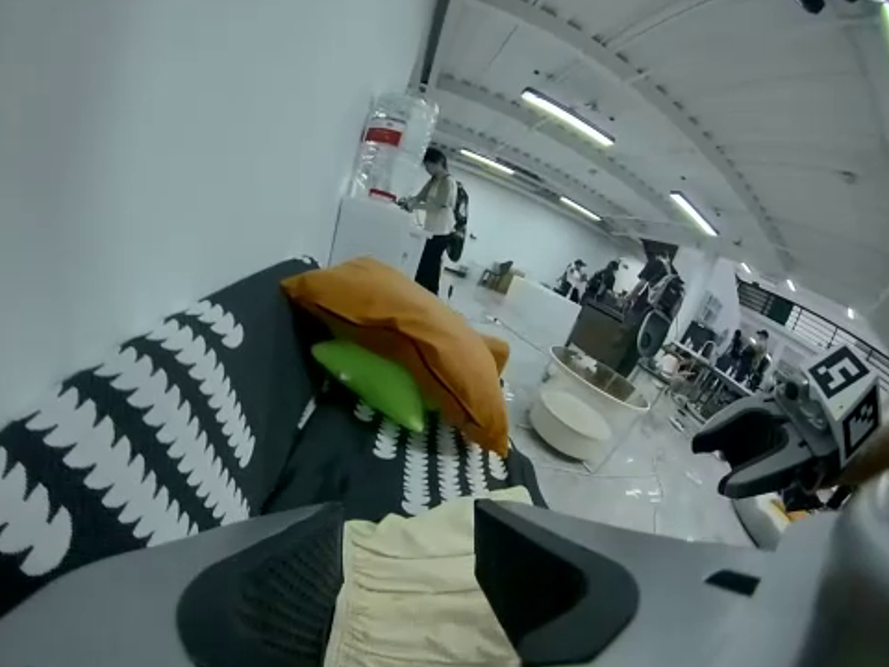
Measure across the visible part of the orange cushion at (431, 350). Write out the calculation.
Physical size ≈ 42.9 cm
Endpoints: (324, 269), (504, 406)
Apparent size = √((504 - 324)² + (406 - 269)²) = 226 px
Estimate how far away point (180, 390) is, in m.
0.216
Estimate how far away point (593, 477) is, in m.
1.339
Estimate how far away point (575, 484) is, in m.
1.253
